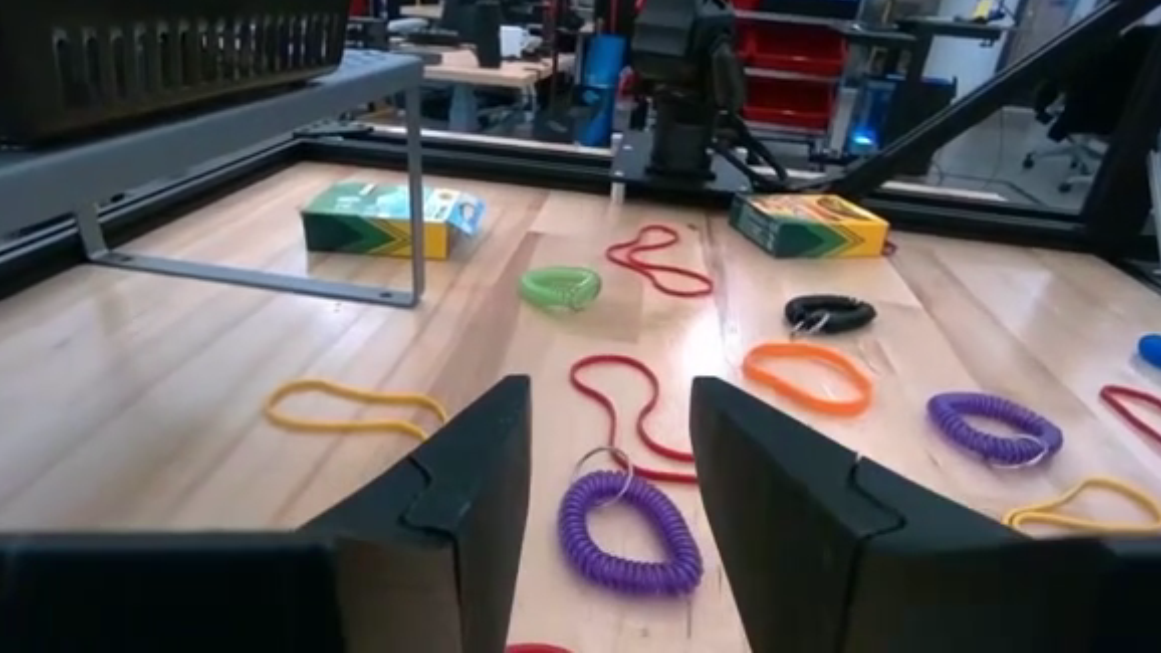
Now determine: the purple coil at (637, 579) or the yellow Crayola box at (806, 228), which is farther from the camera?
the yellow Crayola box
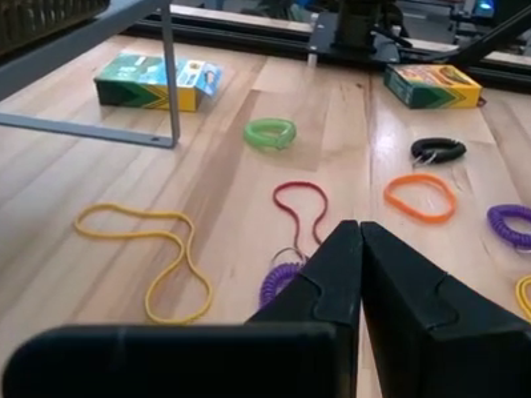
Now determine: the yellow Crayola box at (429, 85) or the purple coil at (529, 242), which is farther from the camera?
the yellow Crayola box
